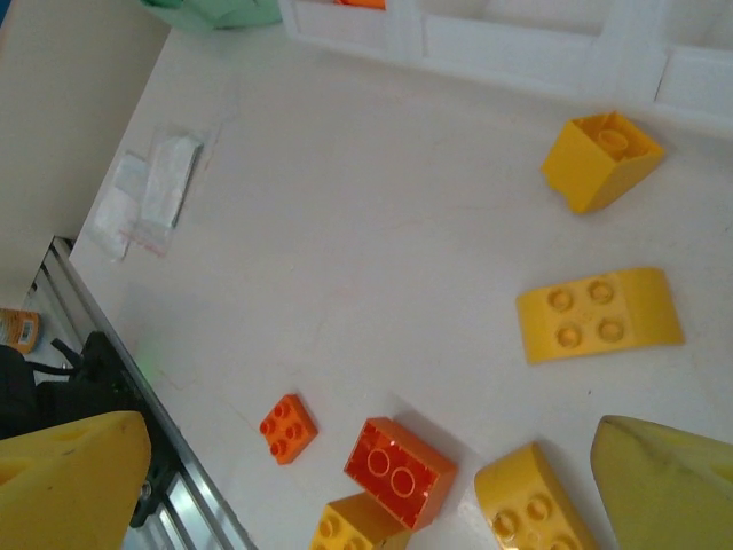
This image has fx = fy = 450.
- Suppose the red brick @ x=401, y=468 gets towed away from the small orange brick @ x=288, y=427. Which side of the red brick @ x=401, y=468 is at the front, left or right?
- Right
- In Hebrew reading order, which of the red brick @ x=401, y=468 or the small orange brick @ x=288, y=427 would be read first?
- The red brick
